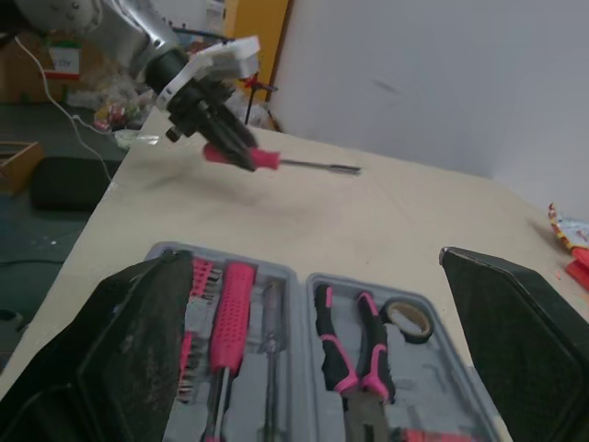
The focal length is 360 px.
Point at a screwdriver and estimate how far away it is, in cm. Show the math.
Position in the image: (230, 331)
Edge pixels: (210, 350), (243, 355)
Size in the image = √((243 - 210)² + (355 - 350)²) = 33 px
True size ≈ 2.0 cm
Depth = focal length × true size / size in the image = 360 × 2.0 / 33 = 21.8 cm
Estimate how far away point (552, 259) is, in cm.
55.2
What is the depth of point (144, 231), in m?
0.331
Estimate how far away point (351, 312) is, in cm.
29.8
